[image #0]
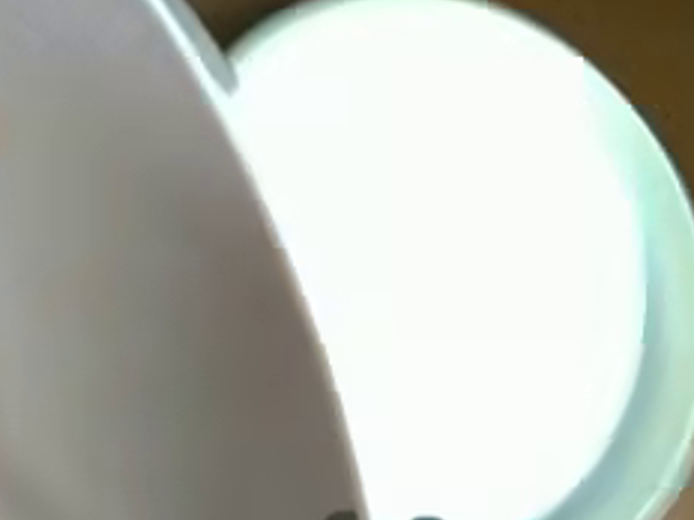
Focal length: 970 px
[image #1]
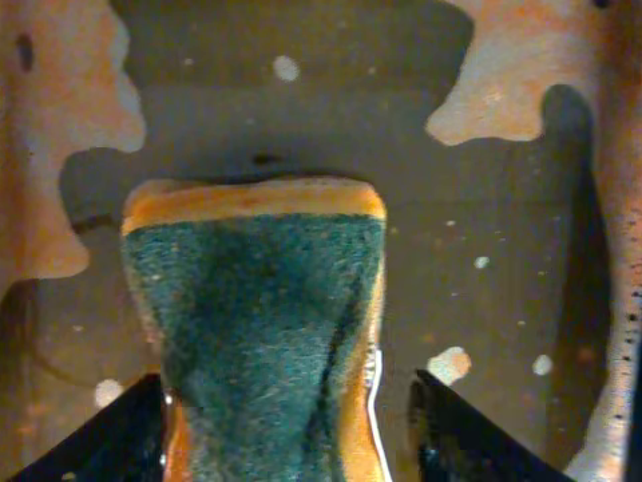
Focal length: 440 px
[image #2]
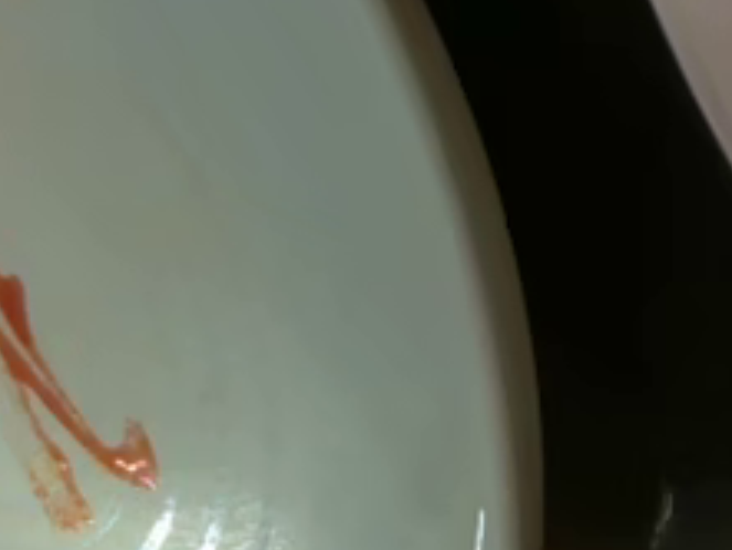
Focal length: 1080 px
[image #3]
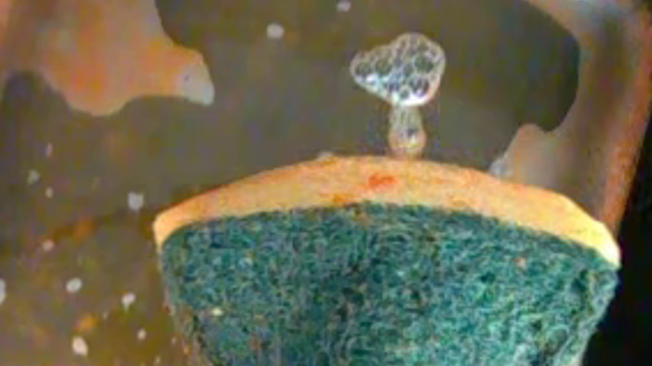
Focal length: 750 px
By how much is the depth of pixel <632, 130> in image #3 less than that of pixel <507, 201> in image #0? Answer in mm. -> 144 millimeters
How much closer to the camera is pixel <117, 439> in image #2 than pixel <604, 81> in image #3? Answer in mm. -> 66 millimeters
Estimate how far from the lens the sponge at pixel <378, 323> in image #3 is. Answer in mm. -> roughly 84 millimeters
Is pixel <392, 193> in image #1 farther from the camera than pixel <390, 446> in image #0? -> no
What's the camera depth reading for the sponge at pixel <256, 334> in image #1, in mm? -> roughly 85 millimeters
